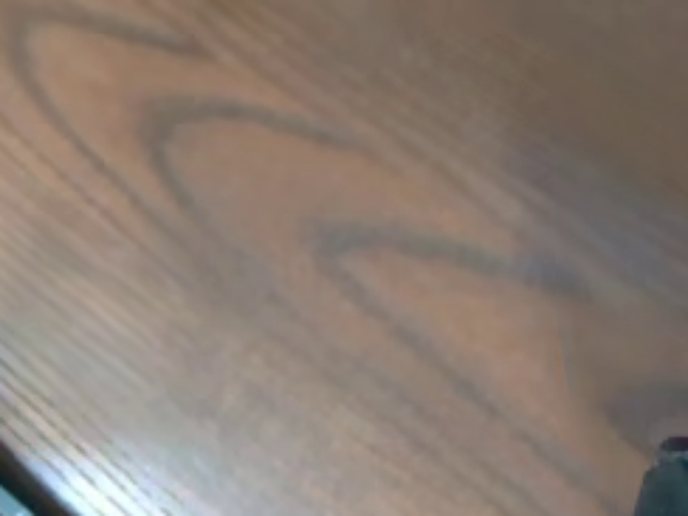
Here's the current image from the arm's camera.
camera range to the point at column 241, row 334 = 16 in
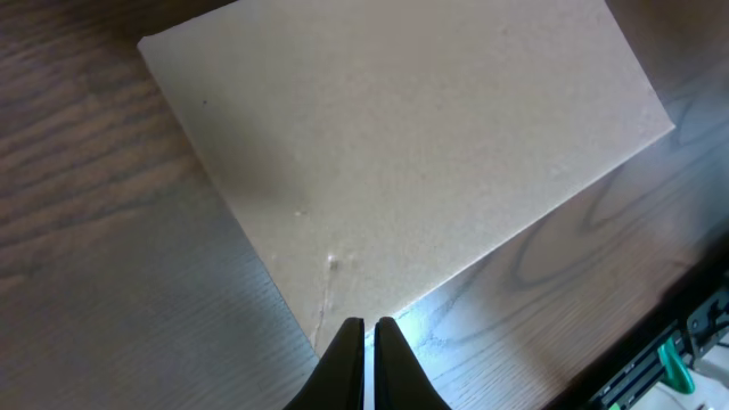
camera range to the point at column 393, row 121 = 6 in
